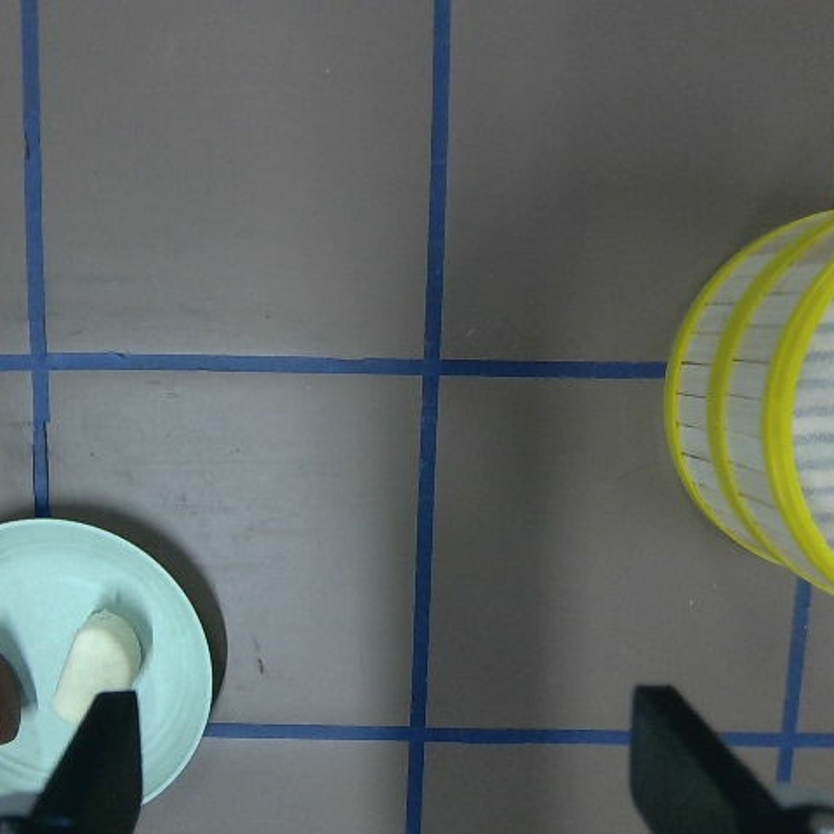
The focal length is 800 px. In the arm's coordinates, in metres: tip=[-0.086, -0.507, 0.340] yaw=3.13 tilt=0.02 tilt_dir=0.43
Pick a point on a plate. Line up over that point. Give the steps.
Plate: at (18, 586)
Spot straight below the gripper: (348, 449)
Offset right in the image ≈ -0.209 m
Offset up in the image ≈ -0.085 m
Image right, in the arm's axes = (cos(yaw), sin(yaw)) = (cos(3.13), sin(3.13)) = (-1.000, 0.012)
Image up, in the arm's axes = (-sin(yaw), cos(yaw)) = (-0.012, -1.000)
Move = offset right * image right + offset up * image up = -0.209 * (-1.000, 0.012) + (-0.085) * (-0.012, -1.000) = (0.210, 0.082) m
Goal = tip + move = (-0.086, -0.507) + (0.210, 0.082) = (0.124, -0.425) m
Distance to move = sqrt(0.210^2 + 0.082^2) = 0.225 m
Lined up before moving (within 0.02 m)? 0.225 >= 0.02, so no
